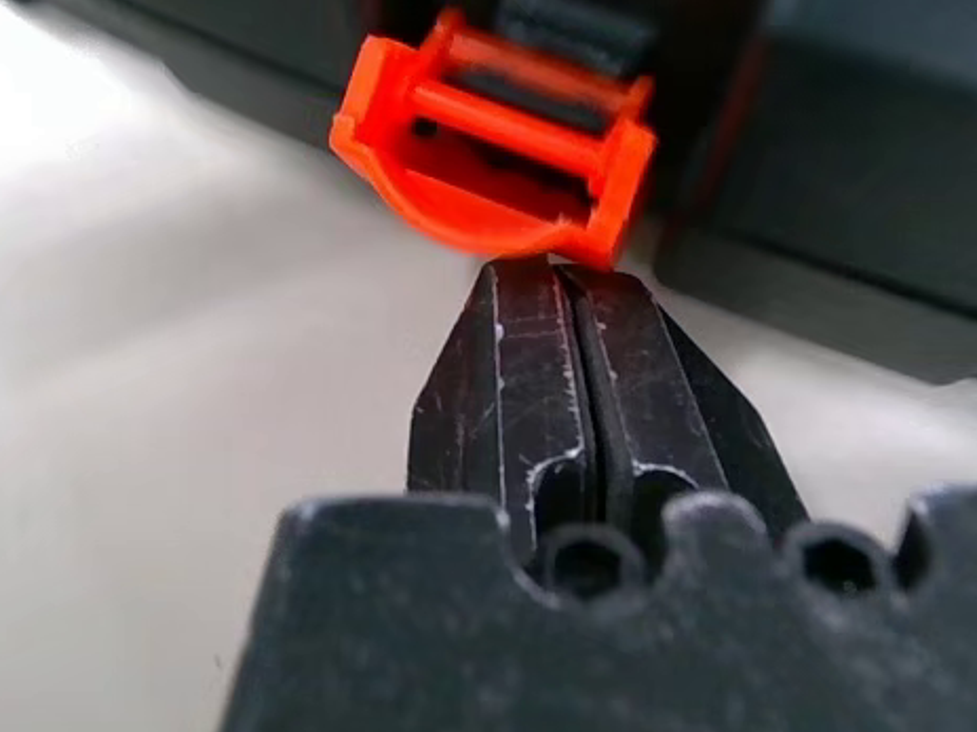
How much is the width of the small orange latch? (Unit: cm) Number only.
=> 2
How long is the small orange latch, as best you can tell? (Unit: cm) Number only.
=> 3
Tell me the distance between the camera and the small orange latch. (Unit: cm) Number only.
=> 8
